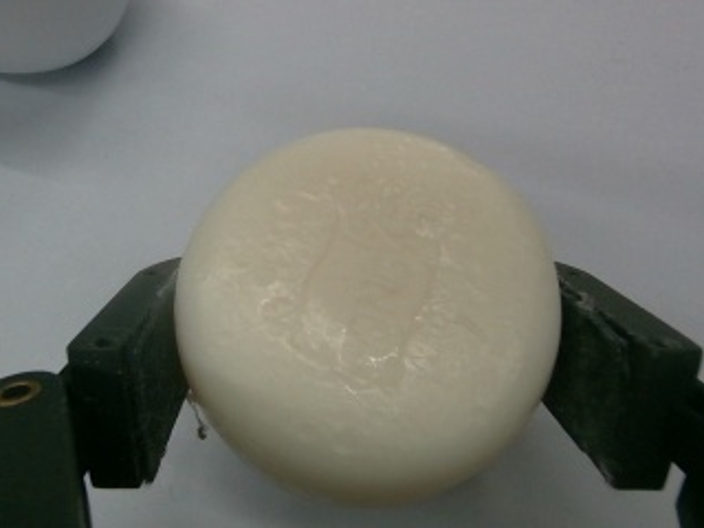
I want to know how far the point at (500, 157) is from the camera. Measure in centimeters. roughly 14.6 centimetres
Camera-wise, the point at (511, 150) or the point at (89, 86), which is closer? the point at (511, 150)
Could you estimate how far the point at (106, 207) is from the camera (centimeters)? roughly 14.8 centimetres
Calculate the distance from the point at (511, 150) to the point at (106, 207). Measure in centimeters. roughly 12.7 centimetres
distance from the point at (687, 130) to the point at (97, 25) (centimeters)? roughly 19.0 centimetres
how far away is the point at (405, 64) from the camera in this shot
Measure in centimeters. roughly 16.4 centimetres
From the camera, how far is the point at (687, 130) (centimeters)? roughly 14.6 centimetres
